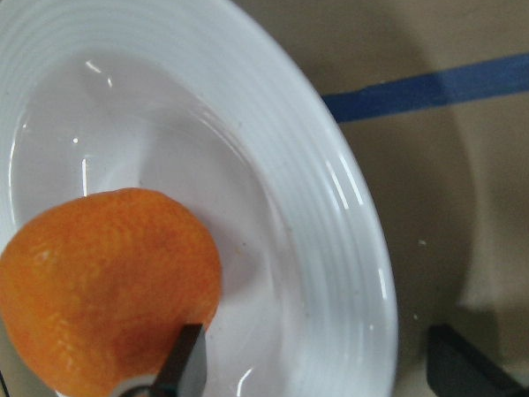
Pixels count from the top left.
How far are you from the round plate at (139, 80)? Measure from the fingertips. (in inches) 4.5
How far are you from the orange at (104, 275)? Measure from the fingertips. (in inches) 3.2
